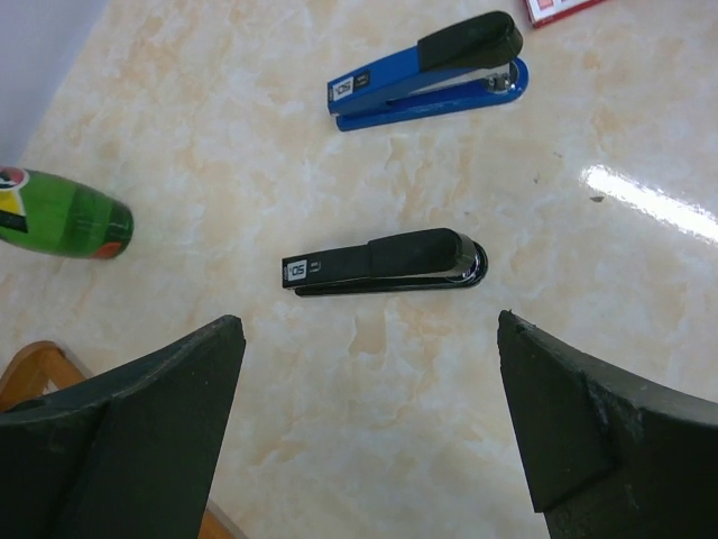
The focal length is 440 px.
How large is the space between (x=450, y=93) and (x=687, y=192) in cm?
17.7

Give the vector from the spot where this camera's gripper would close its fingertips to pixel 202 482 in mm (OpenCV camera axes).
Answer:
(-44, 37, -34)

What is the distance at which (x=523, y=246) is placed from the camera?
31.5 cm

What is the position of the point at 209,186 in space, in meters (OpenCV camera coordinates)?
(-0.145, -0.077, 0.407)

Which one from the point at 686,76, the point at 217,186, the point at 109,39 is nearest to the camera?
the point at 686,76

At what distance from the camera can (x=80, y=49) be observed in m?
0.487

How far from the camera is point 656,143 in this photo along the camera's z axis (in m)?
0.297

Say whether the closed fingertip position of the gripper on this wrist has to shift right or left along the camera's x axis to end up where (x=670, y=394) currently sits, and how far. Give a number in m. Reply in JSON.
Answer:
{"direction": "right", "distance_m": 0.056}

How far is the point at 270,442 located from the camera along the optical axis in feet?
1.161

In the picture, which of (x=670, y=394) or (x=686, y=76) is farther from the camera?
(x=686, y=76)

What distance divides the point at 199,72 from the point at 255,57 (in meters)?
0.063

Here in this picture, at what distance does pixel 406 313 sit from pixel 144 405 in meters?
0.259

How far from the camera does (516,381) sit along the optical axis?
5.01 inches

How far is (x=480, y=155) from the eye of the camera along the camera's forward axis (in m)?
0.333

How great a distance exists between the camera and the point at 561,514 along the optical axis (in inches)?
3.82

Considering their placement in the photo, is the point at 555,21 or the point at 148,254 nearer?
the point at 555,21

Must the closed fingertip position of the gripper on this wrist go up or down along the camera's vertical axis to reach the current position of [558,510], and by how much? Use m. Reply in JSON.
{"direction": "down", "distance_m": 0.036}

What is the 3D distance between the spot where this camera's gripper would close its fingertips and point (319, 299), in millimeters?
212

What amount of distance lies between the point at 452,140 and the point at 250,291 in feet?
0.684

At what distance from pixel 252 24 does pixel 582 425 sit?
45.0 centimetres

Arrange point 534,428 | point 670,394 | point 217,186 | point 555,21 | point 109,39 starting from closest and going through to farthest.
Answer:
point 670,394
point 534,428
point 555,21
point 217,186
point 109,39

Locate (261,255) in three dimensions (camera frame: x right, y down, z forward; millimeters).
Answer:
(-89, -13, 380)

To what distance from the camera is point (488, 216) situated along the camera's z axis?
325 mm

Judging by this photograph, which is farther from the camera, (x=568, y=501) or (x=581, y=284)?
(x=581, y=284)

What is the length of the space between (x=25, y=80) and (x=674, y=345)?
25.89 inches

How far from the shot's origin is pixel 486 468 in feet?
0.993

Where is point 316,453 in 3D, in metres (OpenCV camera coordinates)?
(-0.037, 0.143, 0.341)
